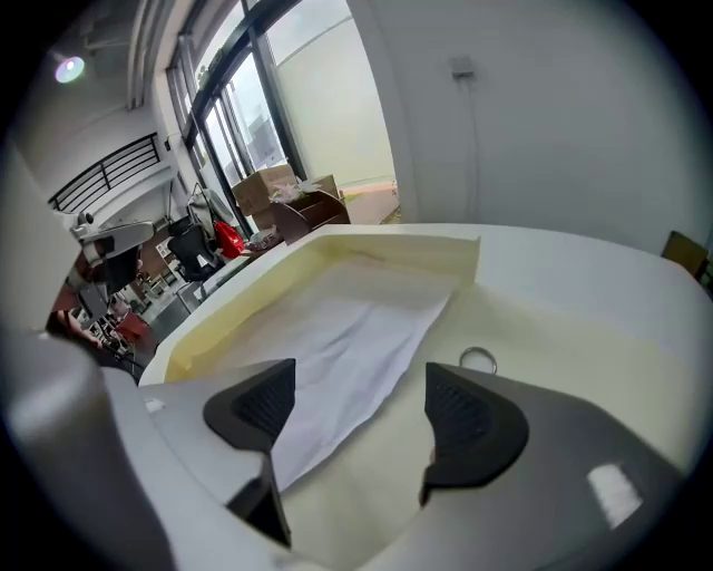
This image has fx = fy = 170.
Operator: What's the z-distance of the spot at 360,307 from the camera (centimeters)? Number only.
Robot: 18.1
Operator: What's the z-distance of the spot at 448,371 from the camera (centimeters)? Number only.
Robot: 6.3
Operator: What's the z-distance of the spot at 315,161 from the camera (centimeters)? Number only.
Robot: 120.8
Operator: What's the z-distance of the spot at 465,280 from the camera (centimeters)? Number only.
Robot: 16.5
